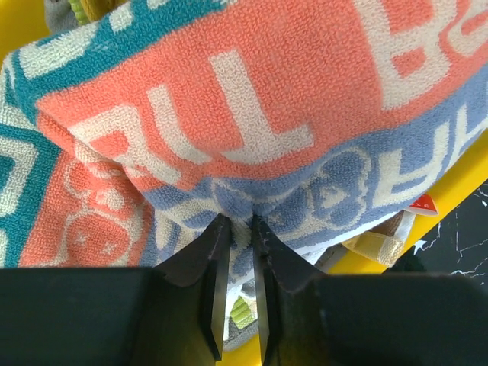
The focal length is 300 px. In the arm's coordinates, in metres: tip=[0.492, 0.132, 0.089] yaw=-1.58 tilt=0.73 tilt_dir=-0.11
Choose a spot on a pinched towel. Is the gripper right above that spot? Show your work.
Pinched towel: pixel (310, 116)
Spot straight below the gripper: (241, 224)
Offset right in the image ≈ 0.022 m
Offset up in the image ≈ 0.050 m
Image right, in the arm's axes = (cos(yaw), sin(yaw)) = (cos(-1.58), sin(-1.58)) = (-0.009, -1.000)
Image up, in the arm's axes = (-sin(yaw), cos(yaw)) = (1.000, -0.009)
Move = offset right × image right + offset up × image up = 0.022 × (-0.009, -1.000) + 0.050 × (1.000, -0.009) = (0.050, -0.022) m
Goal = tip + move = (0.492, 0.132) + (0.050, -0.022) = (0.542, 0.110) m
Length of the move = √(0.050² + (-0.022)²) = 0.055 m
Lined up (within 0.02 m)? 0.055 ≥ 0.02, so no
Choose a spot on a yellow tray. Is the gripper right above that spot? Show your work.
Yellow tray: pixel (23, 26)
Spot straight below the gripper: (241, 224)
Offset right in the image ≈ -0.109 m
Offset up in the image ≈ 0.097 m
Image right, in the arm's axes = (cos(yaw), sin(yaw)) = (cos(-1.58), sin(-1.58)) = (-0.009, -1.000)
Image up, in the arm's axes = (-sin(yaw), cos(yaw)) = (1.000, -0.009)
Move = offset right × image right + offset up × image up = -0.109 × (-0.009, -1.000) + 0.097 × (1.000, -0.009) = (0.098, 0.108) m
Goal = tip + move = (0.492, 0.132) + (0.098, 0.108) = (0.590, 0.240) m
Length of the move = √(0.098² + 0.108²) = 0.146 m
Lined up (within 0.02 m)? 0.146 ≥ 0.02, so no
